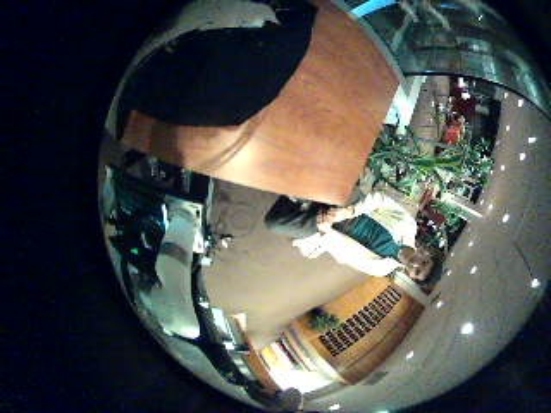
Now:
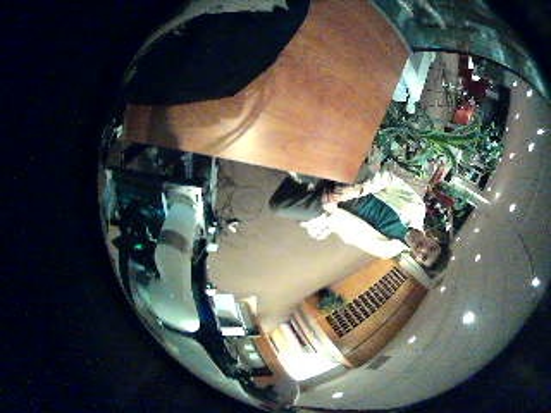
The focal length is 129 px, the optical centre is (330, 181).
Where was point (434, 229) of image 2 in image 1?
[427, 246]
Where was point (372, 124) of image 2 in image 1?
[363, 151]
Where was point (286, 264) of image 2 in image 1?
[277, 282]
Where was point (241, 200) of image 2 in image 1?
[235, 216]
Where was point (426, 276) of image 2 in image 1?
[422, 293]
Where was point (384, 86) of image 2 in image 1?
[375, 116]
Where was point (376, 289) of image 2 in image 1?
[370, 309]
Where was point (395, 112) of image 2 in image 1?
[385, 138]
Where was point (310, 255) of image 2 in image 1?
[302, 274]
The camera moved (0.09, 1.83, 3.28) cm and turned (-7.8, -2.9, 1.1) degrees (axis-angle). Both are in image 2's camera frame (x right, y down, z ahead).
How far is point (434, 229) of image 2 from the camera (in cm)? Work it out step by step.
Same point in image 1: (427, 246)
Lens distortion: too large to triangulate
Estimated depth: about 466.8 cm
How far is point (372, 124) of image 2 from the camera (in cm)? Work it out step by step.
Same point in image 1: (363, 151)
Lens distortion: small
Without the rotation = (363, 151) rotated by (7.8, 2.9, -1.1) degrees = (371, 130)
Parallax in y = 130 - 124 = 6 px, too small to triangulate
Estimated depth: about 40.4 cm
